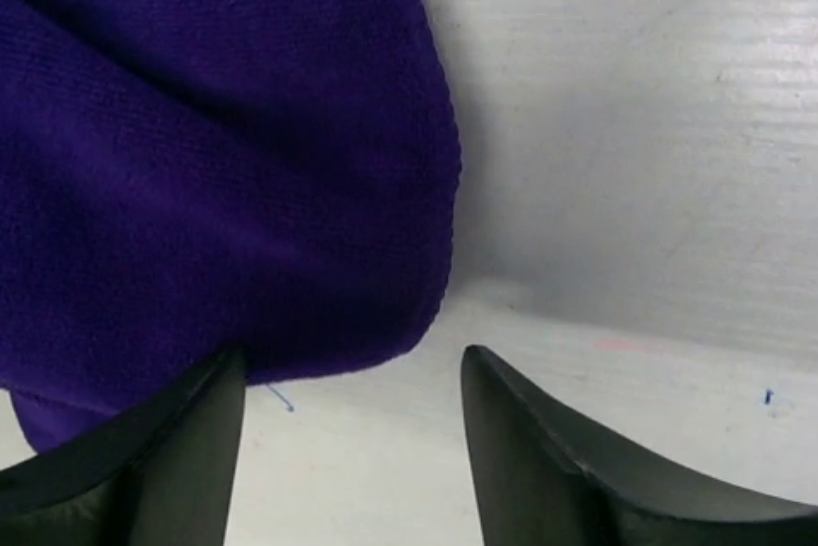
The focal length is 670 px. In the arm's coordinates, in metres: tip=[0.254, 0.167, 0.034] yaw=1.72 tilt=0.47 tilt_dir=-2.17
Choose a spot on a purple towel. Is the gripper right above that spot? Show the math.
Purple towel: at (123, 151)
Spot straight below the gripper: (352, 360)
Offset right in the image ≈ -0.041 m
Offset up in the image ≈ 0.048 m
Image right, in the arm's axes = (cos(yaw), sin(yaw)) = (cos(1.72), sin(1.72)) = (-0.149, 0.989)
Image up, in the arm's axes = (-sin(yaw), cos(yaw)) = (-0.989, -0.149)
Move = offset right · image right + offset up · image up = -0.041 · (-0.149, 0.989) + 0.048 · (-0.989, -0.149) = (-0.041, -0.048) m
New position = tip + move = (0.254, 0.167) + (-0.041, -0.048) = (0.213, 0.119) m
Distance to move = √((-0.041)² + (-0.048)²) = 0.063 m
Lined up (within 0.02 m)? 0.063 ≥ 0.02, so no
